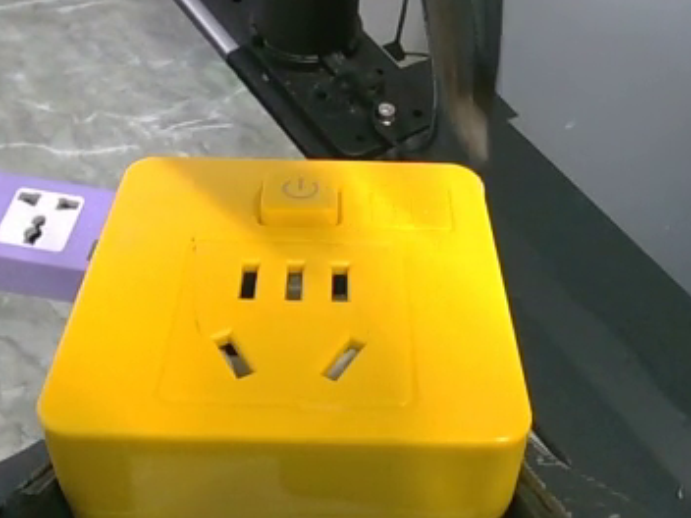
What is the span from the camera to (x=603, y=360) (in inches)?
14.76

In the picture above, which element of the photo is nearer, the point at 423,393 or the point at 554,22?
the point at 423,393

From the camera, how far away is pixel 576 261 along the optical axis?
1.342 ft

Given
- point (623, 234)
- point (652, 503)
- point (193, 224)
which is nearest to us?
point (193, 224)

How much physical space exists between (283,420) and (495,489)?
0.03 m

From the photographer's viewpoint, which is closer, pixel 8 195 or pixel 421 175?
pixel 421 175

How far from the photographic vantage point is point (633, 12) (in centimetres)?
54.1

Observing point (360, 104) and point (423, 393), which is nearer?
point (423, 393)

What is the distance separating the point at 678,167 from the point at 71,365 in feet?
1.43

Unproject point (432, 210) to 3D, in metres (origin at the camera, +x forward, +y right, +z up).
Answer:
(0.119, 0.013, 0.007)

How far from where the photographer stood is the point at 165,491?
0.300ft

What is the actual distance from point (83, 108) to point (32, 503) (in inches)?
15.73

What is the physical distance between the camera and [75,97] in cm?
45.8

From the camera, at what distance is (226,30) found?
493 millimetres

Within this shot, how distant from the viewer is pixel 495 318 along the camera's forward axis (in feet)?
0.33

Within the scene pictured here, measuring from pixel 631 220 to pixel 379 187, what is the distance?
1.125ft

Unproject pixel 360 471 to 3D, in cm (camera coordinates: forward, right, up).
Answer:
(8.9, 0.2, -2.5)

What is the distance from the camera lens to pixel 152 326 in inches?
3.84

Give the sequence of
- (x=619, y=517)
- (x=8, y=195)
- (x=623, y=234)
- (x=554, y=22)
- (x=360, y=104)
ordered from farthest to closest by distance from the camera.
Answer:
(x=554, y=22)
(x=360, y=104)
(x=623, y=234)
(x=8, y=195)
(x=619, y=517)

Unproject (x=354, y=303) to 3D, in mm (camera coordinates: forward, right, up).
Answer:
(102, 1, -6)

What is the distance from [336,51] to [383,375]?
0.40 meters

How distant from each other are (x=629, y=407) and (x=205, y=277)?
30.5 cm

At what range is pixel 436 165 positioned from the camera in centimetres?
12.8
